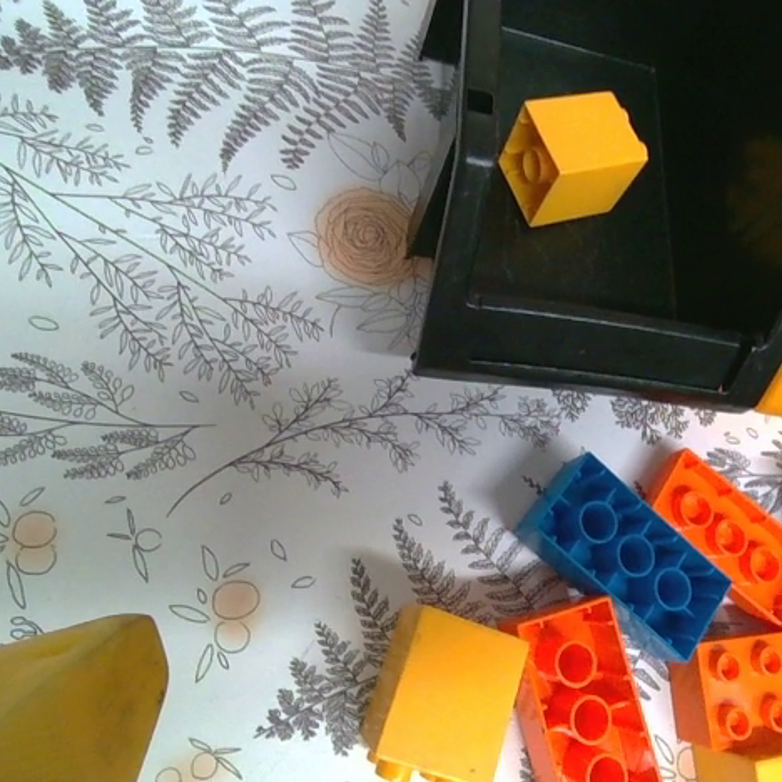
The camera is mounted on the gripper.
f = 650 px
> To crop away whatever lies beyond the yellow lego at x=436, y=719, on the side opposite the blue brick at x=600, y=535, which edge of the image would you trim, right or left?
left
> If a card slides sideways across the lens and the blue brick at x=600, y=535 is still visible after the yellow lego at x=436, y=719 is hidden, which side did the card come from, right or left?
left
